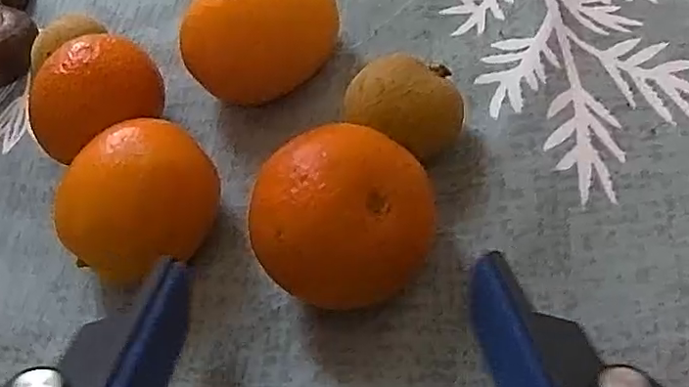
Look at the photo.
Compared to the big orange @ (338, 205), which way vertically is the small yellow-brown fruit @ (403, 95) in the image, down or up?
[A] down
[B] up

[B] up

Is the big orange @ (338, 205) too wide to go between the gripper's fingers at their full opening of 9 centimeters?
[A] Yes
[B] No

[B] No

